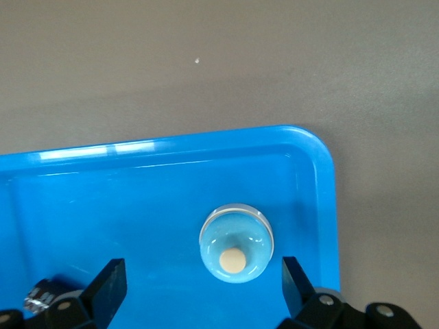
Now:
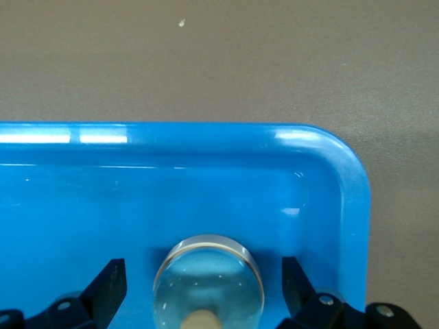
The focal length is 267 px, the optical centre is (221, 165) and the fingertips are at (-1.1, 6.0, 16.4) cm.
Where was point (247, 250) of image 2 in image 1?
[257, 210]
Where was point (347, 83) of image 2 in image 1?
[318, 87]
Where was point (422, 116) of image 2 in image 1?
[375, 105]
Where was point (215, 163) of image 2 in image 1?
[229, 155]
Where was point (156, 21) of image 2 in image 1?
[179, 61]
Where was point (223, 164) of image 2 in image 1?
[235, 155]
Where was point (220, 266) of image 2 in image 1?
[241, 221]
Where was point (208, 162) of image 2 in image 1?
[224, 155]
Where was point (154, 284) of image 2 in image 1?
[200, 238]
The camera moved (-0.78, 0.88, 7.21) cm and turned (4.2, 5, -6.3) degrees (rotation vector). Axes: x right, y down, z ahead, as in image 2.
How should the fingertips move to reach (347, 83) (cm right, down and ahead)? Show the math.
Same point in image 1: (318, 87)
Lens distortion: small
Without the rotation = (318, 87) rotated by (-4.2, -5, 6.3) degrees = (298, 119)
Disparity in x = 298 - 347 = -49 px
Pixels from centre = 298 - 221 = 77 px
Depth = (focal length × move right - pixels from centre × move ahead) / disparity = (267 × (-0.78) - 77 × 7.21) / (-49) = (-208.26 - 555.17) / (-49) = -763.43 / (-49) = 15.6 cm
Right of the camera ≈ 7.5 cm
Down from the camera ≈ -4.9 cm
Offset = (right, down, depth) - fingertips = (7.5, -4.9, 15.6) - (-1.1, 6.0, 16.4) = (8.6, -10.9, -0.8) cm
If I closed now, would that point be between the fingertips? no
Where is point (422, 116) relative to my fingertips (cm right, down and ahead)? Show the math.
Same point in image 1: (375, 105)
Lens distortion: small
Without the rotation = (375, 105) rotated by (-4.2, -5, 6.3) degrees = (348, 142)
Disparity in x = 348 - 422 = -74 px
Pixels from centre = 348 - 221 = 127 px
Depth = (focal length × move right - pixels from centre × move ahead) / disparity = (267 × (-0.78) - 127 × 7.21) / (-74) = (-208.26 - 915.67) / (-74) = -1123.93 / (-74) = 15.2 cm
Right of the camera ≈ 11.7 cm
Down from the camera ≈ -2.8 cm
Offset = (right, down, depth) - fingertips = (11.7, -2.8, 15.2) - (-1.1, 6.0, 16.4) = (12.8, -8.8, -1.2) cm
If I closed now, would that point be between the fingertips? no
